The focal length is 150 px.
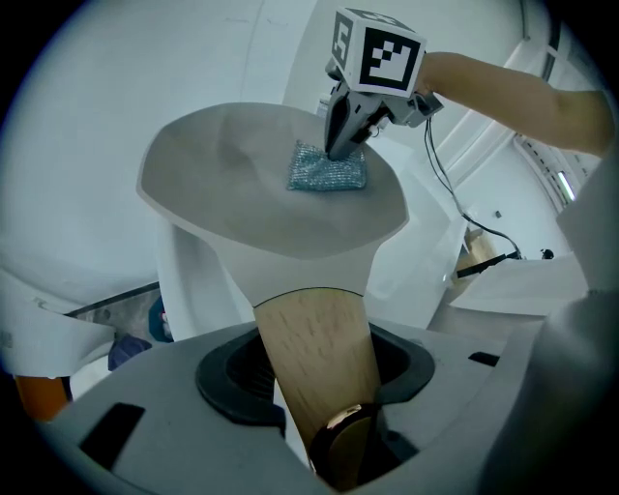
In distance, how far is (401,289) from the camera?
0.297m

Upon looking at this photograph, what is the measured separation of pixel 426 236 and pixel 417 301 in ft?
0.681

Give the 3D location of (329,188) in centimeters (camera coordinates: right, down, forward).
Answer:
(2.5, -9.1, 21.3)

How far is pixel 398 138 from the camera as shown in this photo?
550 millimetres

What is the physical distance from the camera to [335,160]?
0.686ft

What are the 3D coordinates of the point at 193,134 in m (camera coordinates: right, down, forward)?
(-0.156, -0.148, 0.131)

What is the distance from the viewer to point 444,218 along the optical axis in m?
0.443

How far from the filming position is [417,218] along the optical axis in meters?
0.405

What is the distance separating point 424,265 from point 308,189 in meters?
0.354

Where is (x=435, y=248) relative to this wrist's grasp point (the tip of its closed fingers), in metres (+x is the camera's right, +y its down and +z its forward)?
(0.364, -0.048, 0.256)

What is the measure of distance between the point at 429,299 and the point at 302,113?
50.6cm

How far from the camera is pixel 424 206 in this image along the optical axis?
442mm

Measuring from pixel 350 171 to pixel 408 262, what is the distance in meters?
0.268

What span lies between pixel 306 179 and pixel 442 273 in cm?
43.8

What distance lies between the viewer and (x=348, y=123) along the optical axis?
0.482ft

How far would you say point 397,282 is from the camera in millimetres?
301

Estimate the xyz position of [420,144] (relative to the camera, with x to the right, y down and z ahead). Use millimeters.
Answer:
(568, -545, 573)

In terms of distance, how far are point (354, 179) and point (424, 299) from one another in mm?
324

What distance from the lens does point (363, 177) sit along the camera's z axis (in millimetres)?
208
